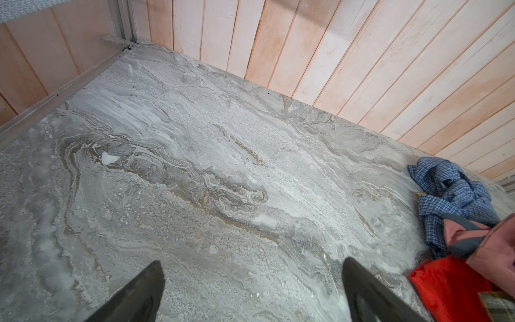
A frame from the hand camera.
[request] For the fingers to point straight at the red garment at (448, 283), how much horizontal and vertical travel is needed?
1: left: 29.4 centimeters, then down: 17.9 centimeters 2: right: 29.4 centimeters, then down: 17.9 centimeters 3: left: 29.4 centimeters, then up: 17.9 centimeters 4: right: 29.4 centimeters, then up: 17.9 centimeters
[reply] 2: right: 29.4 centimeters, then down: 17.9 centimeters
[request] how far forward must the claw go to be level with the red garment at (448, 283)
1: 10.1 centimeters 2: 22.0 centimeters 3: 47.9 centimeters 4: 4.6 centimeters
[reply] 1: 10.1 centimeters
